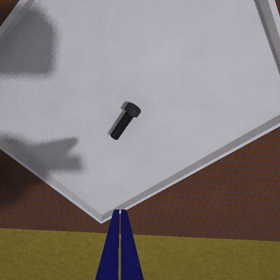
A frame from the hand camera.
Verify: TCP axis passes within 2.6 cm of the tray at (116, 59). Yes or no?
no
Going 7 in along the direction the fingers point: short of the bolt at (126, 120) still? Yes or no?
no
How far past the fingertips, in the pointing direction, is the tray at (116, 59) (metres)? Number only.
0.120
